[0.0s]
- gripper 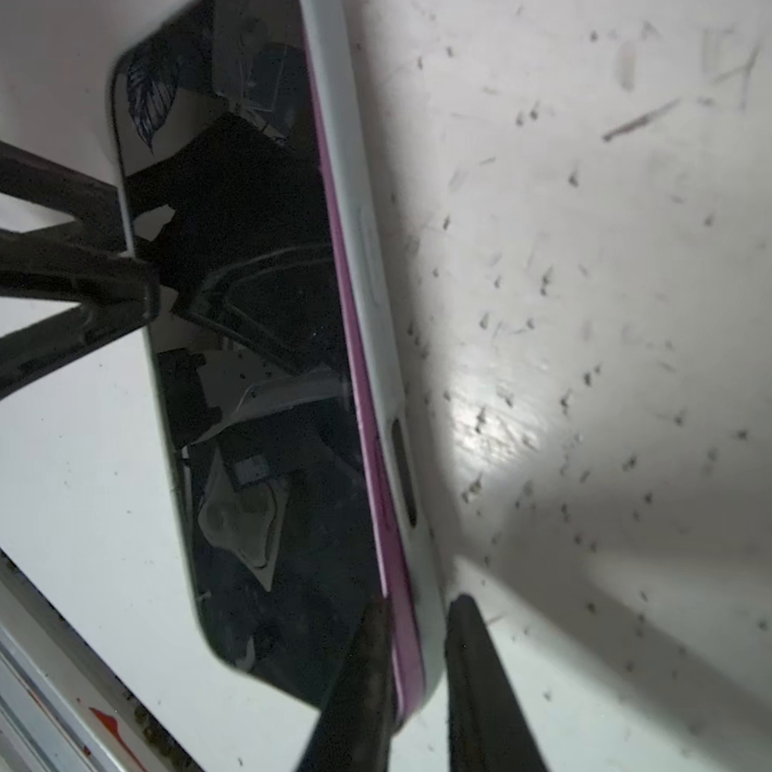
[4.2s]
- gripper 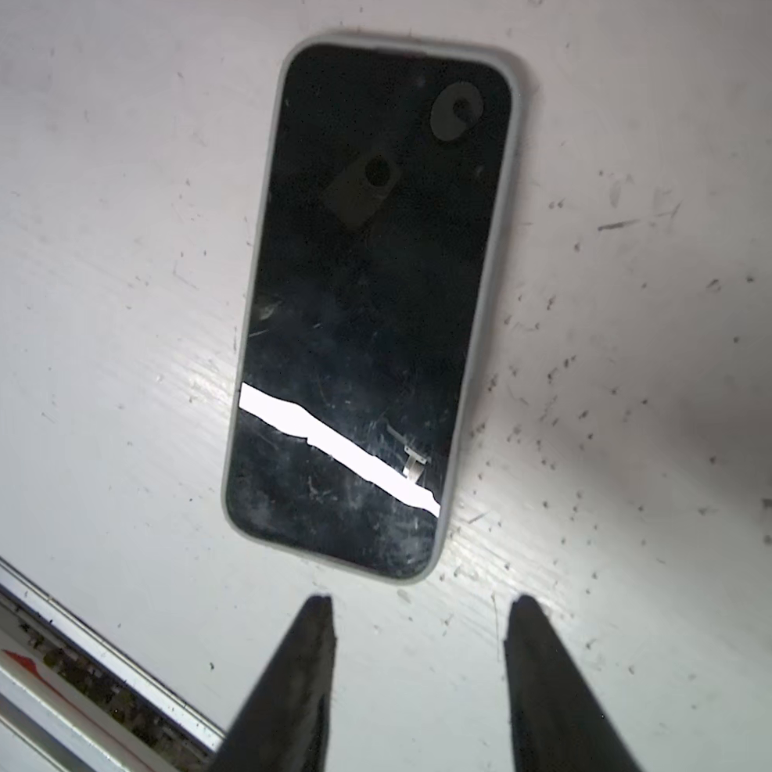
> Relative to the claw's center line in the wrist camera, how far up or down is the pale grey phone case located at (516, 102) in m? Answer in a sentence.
In the tool frame, the pale grey phone case located at (516, 102)'s up/down displacement from the approach line is 0.072 m up.
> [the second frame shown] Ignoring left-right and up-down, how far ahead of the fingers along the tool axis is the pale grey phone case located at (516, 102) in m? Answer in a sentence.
Counting only the direction the gripper points, the pale grey phone case located at (516, 102) is ahead of the jaw tips by 0.095 m.
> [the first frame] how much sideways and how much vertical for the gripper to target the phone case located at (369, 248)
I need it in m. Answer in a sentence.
The alignment correction needed for the phone case located at (369, 248) in the end effector's frame is 0.008 m to the left and 0.054 m up.
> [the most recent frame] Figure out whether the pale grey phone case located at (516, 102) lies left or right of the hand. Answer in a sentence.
The pale grey phone case located at (516, 102) lies to the gripper's right.
